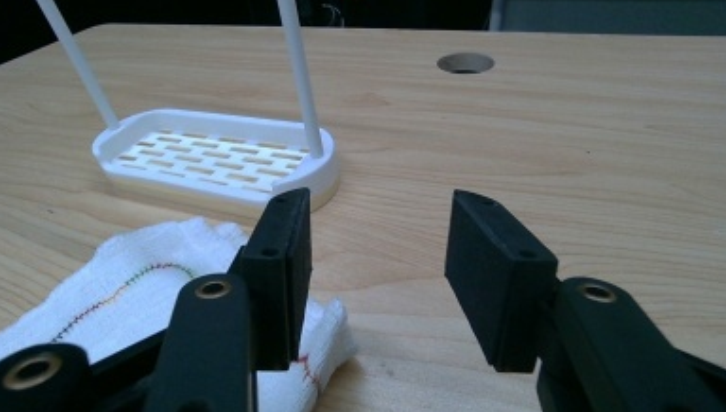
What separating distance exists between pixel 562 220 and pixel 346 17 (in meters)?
1.904

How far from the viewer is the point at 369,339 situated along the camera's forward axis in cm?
16.9

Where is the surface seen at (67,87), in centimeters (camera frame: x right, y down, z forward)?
(-30.8, -12.3, 41.4)

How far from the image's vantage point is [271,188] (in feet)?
0.763

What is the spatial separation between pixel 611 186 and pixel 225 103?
0.295m

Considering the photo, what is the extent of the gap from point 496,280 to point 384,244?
0.132 m

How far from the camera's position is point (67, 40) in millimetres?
235

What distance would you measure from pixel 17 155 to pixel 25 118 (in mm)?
80

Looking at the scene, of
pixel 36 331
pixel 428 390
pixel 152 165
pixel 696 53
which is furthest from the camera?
pixel 696 53

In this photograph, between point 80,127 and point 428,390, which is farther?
point 80,127

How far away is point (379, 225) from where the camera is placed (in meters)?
0.221

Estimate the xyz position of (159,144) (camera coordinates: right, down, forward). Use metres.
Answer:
(-0.142, -0.043, 0.281)

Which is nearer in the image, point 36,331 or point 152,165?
point 36,331

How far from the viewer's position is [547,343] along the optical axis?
2.89 inches

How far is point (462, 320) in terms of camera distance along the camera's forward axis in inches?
6.81

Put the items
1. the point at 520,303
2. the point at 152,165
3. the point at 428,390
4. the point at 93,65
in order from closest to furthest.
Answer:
the point at 520,303, the point at 428,390, the point at 152,165, the point at 93,65

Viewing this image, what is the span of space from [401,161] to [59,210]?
0.724 ft

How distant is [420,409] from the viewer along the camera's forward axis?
0.147 metres

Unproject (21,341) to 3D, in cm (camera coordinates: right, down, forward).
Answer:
(-14.8, 5.9, 17.1)

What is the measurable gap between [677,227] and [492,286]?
179mm

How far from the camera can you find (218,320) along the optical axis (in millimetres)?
63

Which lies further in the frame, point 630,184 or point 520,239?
point 630,184

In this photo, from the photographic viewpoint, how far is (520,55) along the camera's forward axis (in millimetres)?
378
